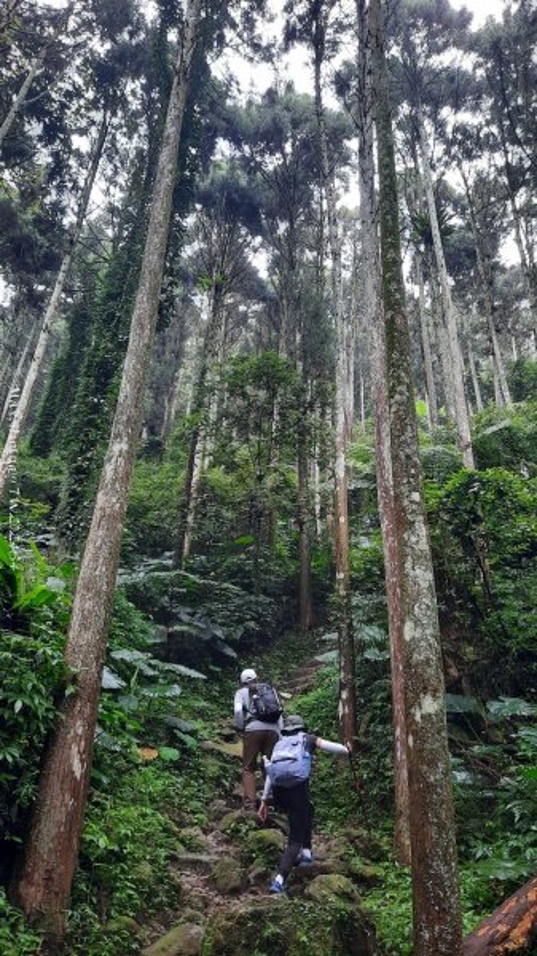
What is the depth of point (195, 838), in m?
5.66
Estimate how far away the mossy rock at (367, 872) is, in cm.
524.6
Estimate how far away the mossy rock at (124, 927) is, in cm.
399.5
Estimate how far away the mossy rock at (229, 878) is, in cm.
506.6
